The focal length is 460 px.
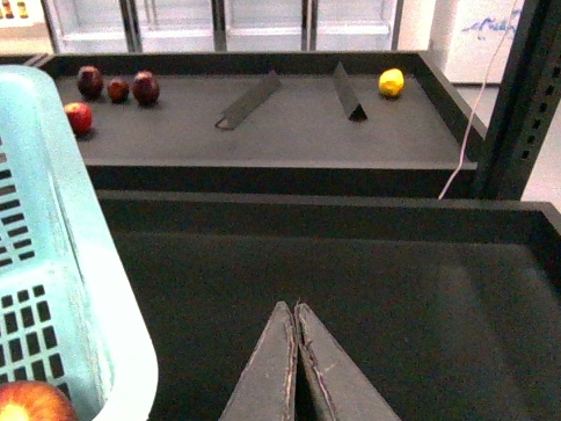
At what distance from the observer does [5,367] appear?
357 millimetres

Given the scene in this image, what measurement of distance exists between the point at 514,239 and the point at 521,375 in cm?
28.5

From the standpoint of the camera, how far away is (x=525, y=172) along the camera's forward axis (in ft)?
2.572

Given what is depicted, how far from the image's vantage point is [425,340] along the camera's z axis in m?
0.628

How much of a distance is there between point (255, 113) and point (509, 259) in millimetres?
696

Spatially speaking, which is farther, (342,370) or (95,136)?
(95,136)

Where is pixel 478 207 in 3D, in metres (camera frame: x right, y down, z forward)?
(0.324, -0.006, 0.777)

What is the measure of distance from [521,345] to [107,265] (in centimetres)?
59.7

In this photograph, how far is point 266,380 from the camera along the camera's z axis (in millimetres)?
73

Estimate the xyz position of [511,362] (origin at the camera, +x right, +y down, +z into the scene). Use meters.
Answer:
(0.295, 0.195, 0.602)

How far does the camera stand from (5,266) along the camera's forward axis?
0.403 metres

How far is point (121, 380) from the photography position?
6.90 inches

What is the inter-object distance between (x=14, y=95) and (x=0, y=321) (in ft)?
0.651

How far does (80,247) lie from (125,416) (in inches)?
3.35

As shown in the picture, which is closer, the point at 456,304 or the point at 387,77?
the point at 456,304

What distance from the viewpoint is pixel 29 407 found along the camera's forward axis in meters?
0.282

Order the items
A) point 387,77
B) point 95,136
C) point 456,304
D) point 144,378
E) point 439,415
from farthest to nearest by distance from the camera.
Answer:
point 387,77
point 95,136
point 456,304
point 439,415
point 144,378

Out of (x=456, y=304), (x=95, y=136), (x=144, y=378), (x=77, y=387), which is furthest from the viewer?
(x=95, y=136)

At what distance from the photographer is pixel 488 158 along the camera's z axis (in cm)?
81.3

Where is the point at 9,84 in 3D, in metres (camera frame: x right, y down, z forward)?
(-0.189, -0.089, 0.311)

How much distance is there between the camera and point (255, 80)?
1.430 metres

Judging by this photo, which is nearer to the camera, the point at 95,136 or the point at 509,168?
the point at 509,168

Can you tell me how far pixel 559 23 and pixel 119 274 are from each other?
684mm
